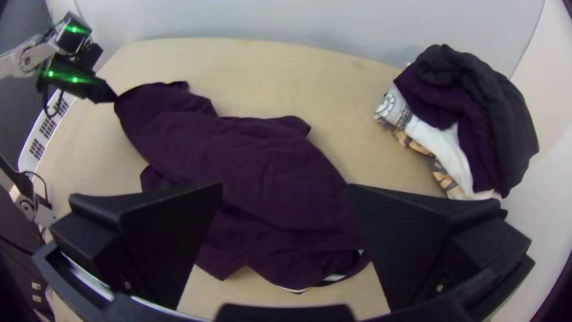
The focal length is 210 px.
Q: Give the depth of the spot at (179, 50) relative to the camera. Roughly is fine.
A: About 0.51 meters
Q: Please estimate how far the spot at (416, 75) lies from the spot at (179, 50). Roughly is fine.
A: About 0.60 meters
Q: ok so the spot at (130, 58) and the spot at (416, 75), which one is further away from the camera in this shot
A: The spot at (130, 58)
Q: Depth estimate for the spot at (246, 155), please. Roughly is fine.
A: About 0.25 meters
